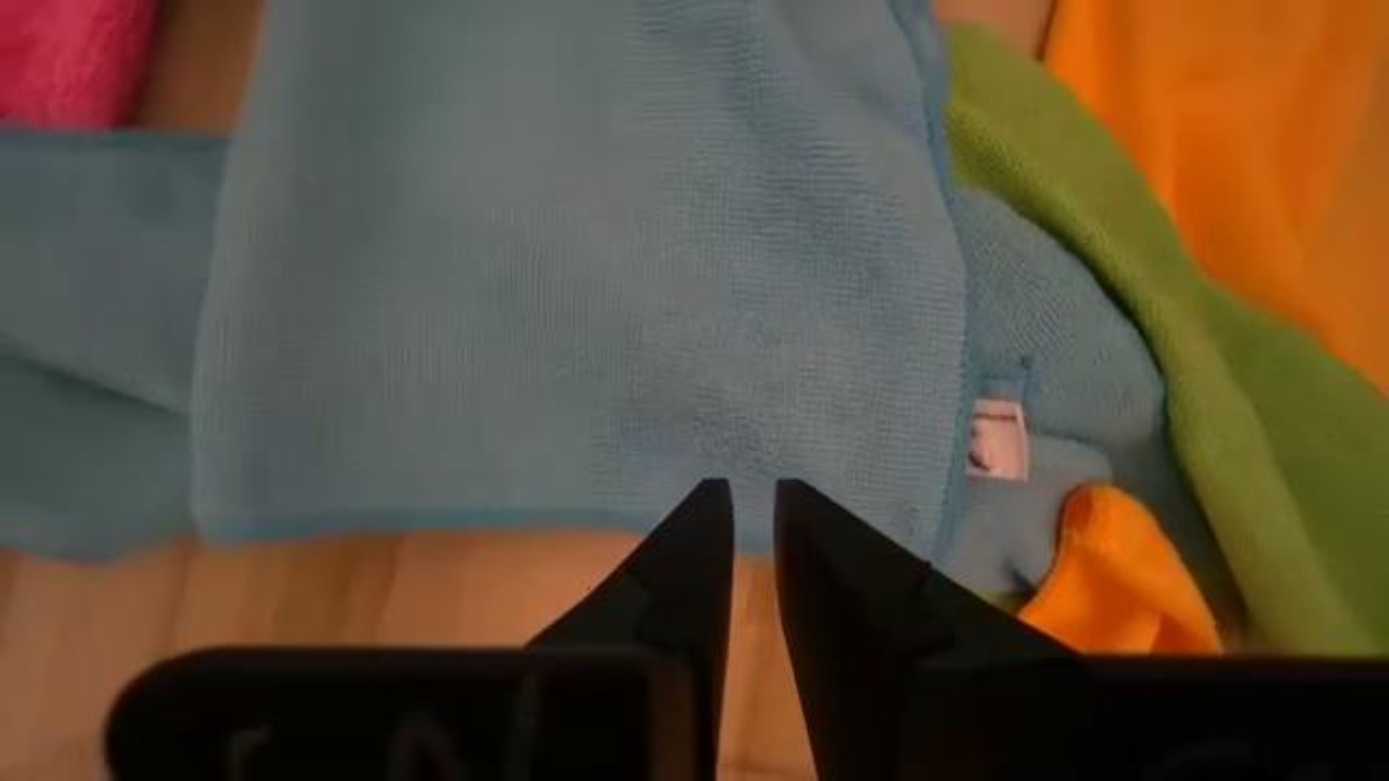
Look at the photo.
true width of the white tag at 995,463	1.4 centimetres
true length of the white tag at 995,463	2.1 centimetres
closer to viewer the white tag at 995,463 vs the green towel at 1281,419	The white tag
